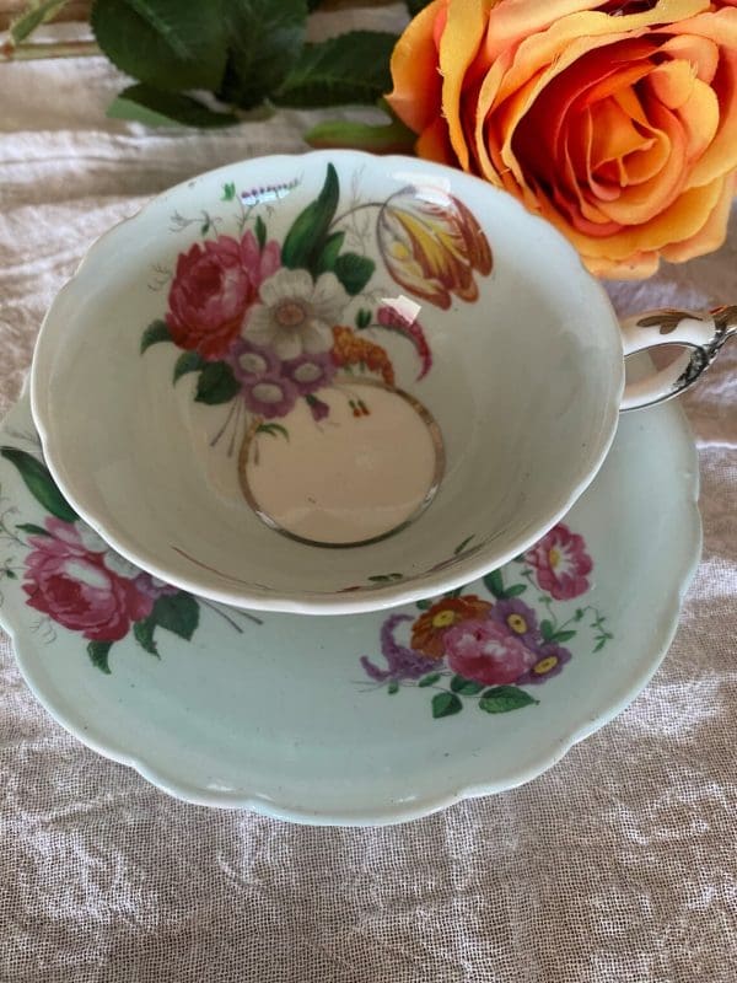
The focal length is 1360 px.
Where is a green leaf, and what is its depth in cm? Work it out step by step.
Location: (165, 109)
Opposite edges: (112, 101), (237, 121)
Apparent span = √((237 - 112)² + (121 - 101)²) = 127 px
Physical span ≈ 3.0 cm
Distance = focal length × physical span / apparent span = 1360 × 3.0 / 127 = 32.1 cm
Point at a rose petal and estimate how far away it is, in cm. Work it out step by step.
Location: (647, 231)
Opposite edges: (569, 238), (714, 207)
Apparent span = √((714 - 569)² + (238 - 207)²) = 148 px
Physical span ≈ 3.0 cm
Distance = focal length × physical span / apparent span = 1360 × 3.0 / 148 = 27.6 cm
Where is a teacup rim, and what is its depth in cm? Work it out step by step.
Location: (367, 592)
Opposite edges: (38, 430), (618, 415)
Apparent span = √((618 - 38)² + (430 - 415)²) = 580 px
Physical span ≈ 9.2 cm
Distance = focal length × physical span / apparent span = 1360 × 9.2 / 580 = 21.6 cm
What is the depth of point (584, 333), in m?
0.24
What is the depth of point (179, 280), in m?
0.27
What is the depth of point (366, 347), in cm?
28.8
